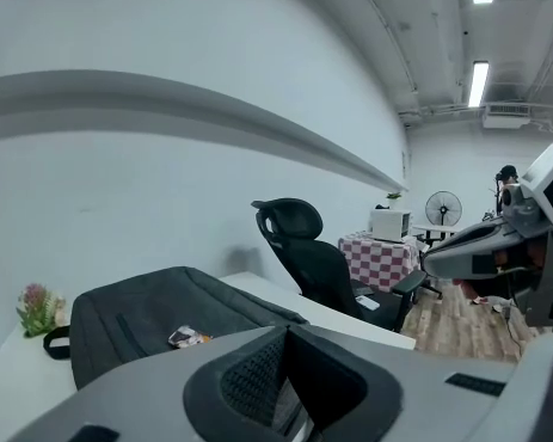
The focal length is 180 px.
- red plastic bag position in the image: Not in the image.
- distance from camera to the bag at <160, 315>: 27.0 cm.
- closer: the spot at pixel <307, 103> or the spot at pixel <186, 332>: The spot at pixel <186, 332>.
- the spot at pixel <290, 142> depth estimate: 113.6 cm.
